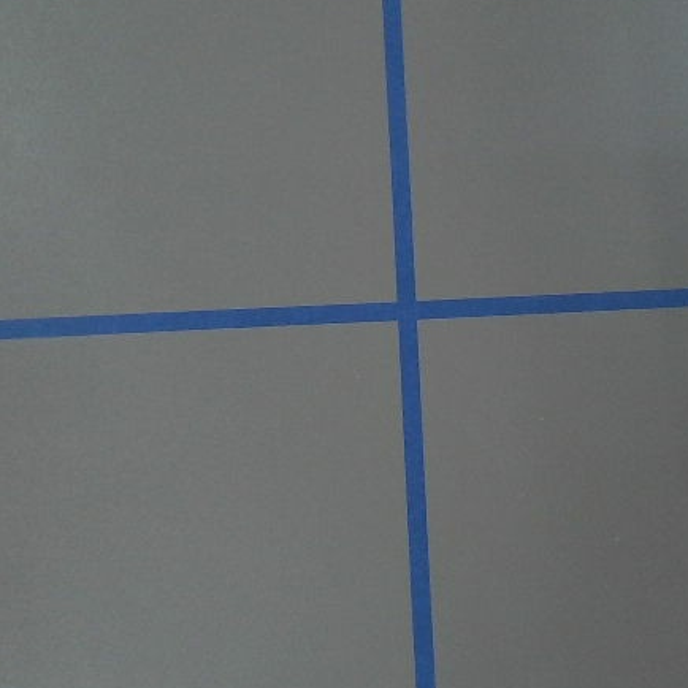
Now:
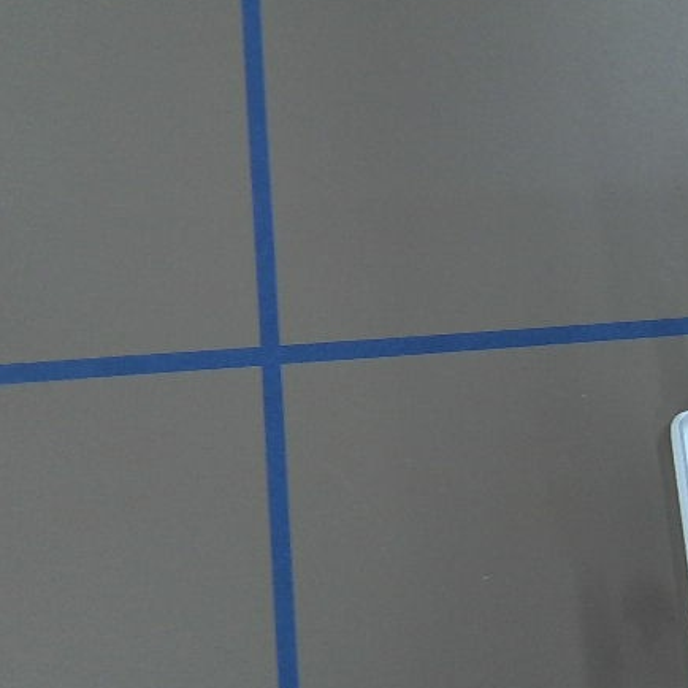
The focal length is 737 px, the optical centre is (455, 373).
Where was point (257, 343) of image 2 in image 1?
[394, 298]
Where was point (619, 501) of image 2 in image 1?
out of view
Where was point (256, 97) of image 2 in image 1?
[395, 52]
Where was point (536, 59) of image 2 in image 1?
[677, 13]
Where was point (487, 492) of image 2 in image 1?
[619, 453]
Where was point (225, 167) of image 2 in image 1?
[365, 122]
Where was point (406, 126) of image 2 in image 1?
[544, 81]
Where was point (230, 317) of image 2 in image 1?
[369, 272]
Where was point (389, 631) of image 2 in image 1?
[519, 588]
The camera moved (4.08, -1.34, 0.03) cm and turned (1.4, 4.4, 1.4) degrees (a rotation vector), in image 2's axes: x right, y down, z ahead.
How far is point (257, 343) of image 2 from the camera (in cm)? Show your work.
Match in image 1: (394, 298)
Lens distortion: small
Corrected for the turn = (394, 298) rotated by (-1.4, -4.4, -1.4) degrees = (335, 318)
Shift in x = 335 - 257 = 78 px
Pixels from centre = 335 - 455 = -120 px
Depth = (focal length · move right - pixels from centre · move ahead) / shift = (737 · 4.08 - (-120) · 0.03) / 78 = (3006.96 - (-3.6)) / 78 = 3010.56 / 78 = 38.6 cm
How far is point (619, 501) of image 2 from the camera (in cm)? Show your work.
Match in image 1: out of view, so can't triangulate
Depth ≈ 40.7 cm
